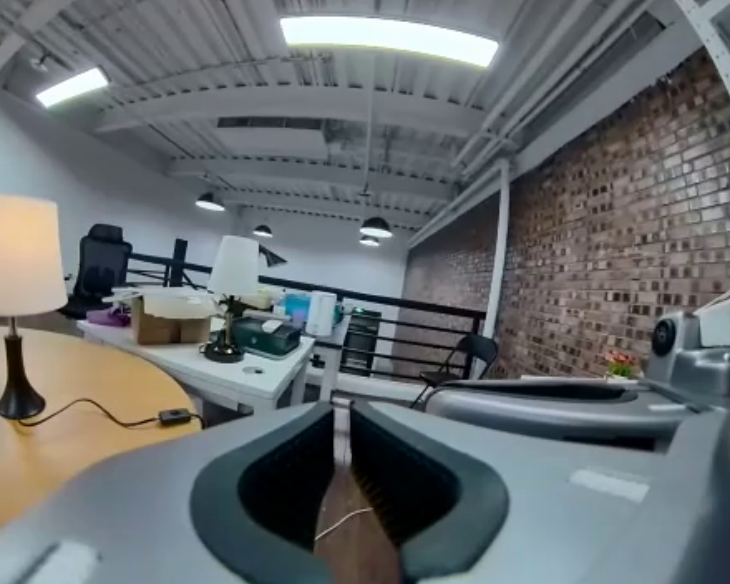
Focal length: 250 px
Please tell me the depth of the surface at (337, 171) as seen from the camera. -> 391.5 centimeters
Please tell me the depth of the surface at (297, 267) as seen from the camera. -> 502.2 centimeters
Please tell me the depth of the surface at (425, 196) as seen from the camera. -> 394.3 centimeters
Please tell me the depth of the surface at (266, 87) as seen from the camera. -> 202.5 centimeters
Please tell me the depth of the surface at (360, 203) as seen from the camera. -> 474.8 centimeters
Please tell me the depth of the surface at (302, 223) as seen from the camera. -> 497.9 centimeters
